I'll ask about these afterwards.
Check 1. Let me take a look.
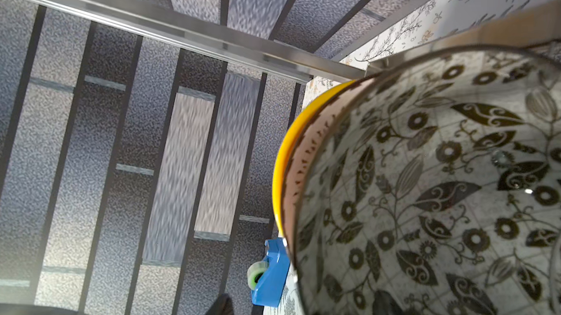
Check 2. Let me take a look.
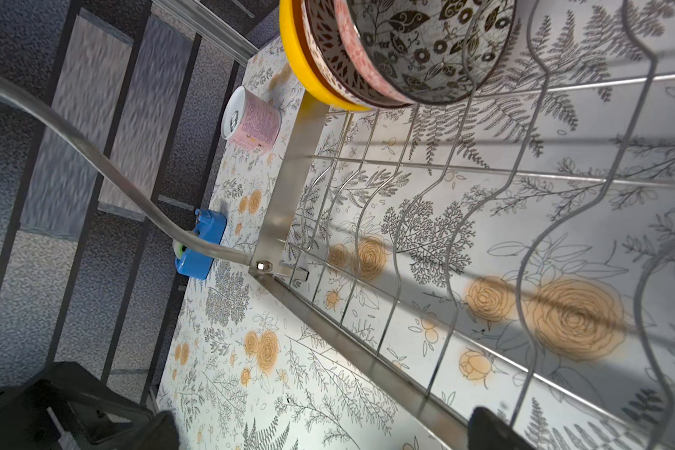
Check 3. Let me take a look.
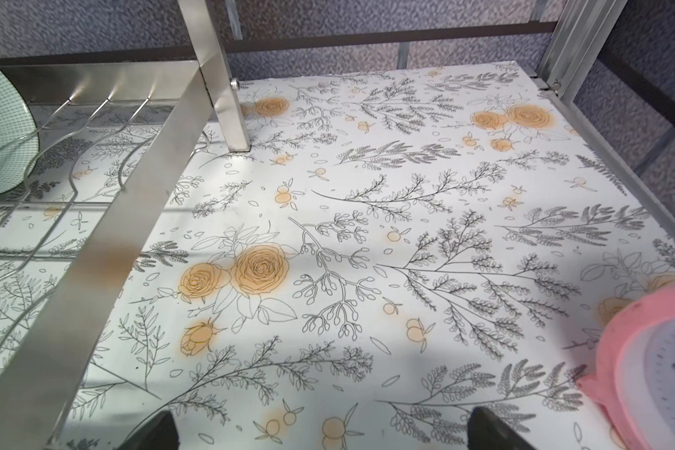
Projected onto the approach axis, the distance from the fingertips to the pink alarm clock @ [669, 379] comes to 1 inch.
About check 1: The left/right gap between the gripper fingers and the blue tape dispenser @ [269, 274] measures 2 inches left.
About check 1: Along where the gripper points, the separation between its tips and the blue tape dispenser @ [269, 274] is 12 inches.
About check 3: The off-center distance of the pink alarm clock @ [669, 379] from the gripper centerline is 6 inches right.
